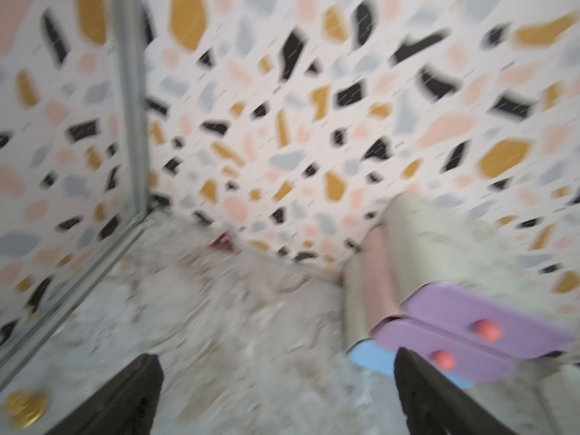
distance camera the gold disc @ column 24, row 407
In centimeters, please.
24.5 cm.
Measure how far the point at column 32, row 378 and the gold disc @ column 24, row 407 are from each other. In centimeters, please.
3.3 cm.
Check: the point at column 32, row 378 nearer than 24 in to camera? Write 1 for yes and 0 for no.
1
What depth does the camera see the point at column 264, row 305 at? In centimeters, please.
43.9 cm.
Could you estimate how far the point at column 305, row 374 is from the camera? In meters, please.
0.379 m.
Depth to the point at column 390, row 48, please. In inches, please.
13.1 in.
